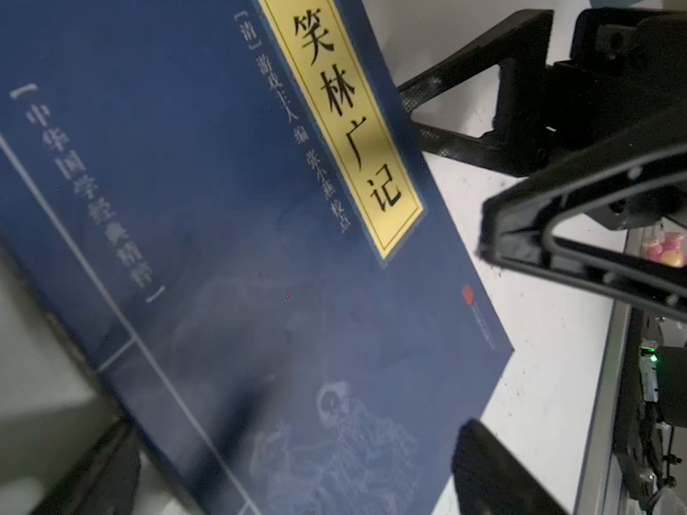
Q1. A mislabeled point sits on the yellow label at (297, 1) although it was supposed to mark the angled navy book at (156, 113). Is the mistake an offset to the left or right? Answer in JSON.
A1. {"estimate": "right"}

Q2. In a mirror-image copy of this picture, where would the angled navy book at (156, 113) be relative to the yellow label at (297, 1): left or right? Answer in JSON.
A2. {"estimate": "right"}

